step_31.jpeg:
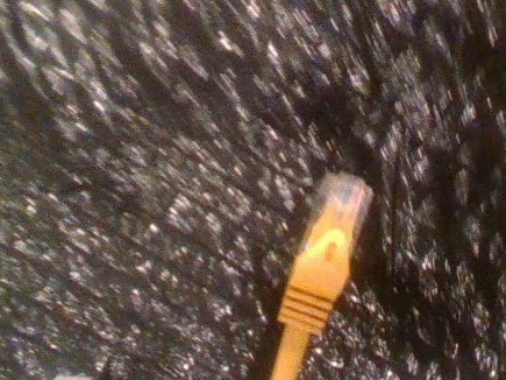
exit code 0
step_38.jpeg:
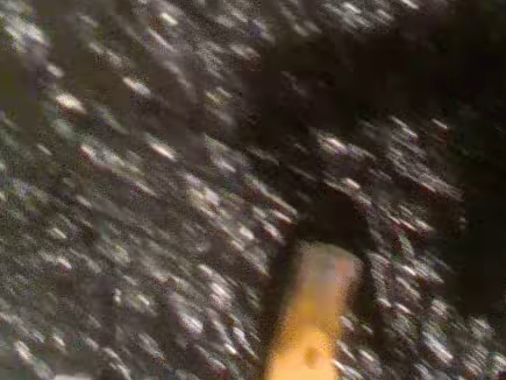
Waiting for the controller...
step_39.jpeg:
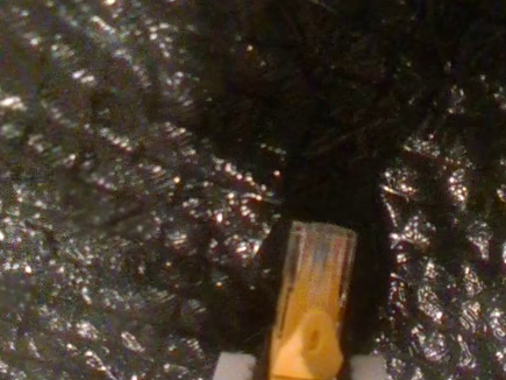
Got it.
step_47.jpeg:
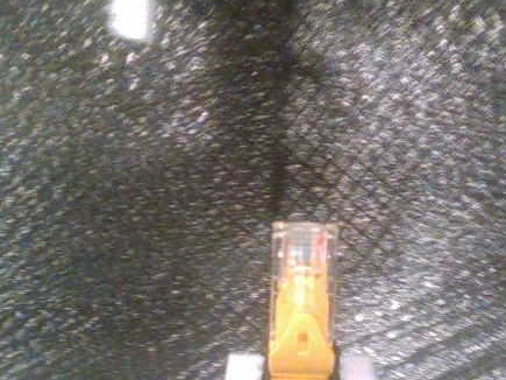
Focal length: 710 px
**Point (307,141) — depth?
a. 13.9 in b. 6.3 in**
a

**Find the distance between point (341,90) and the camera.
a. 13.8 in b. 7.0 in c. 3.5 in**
a

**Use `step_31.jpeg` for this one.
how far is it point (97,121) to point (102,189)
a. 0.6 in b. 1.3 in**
a

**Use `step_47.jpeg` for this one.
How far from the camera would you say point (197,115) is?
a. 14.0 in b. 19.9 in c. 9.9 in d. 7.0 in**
a

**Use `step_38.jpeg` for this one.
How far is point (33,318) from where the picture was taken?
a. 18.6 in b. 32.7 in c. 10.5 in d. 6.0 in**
d

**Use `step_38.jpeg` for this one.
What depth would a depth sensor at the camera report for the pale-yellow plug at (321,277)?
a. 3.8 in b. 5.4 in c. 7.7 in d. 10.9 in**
b

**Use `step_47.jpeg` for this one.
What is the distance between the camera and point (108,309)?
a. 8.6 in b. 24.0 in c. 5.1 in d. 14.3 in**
d

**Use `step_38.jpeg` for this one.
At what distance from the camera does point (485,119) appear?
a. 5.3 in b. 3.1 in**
a

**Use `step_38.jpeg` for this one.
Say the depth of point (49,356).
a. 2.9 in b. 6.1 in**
b

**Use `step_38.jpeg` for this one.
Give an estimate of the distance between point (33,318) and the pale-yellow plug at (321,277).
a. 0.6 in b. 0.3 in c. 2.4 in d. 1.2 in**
c

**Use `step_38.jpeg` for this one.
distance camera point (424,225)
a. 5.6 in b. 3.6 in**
a

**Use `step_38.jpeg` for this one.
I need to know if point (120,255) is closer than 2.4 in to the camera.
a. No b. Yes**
a

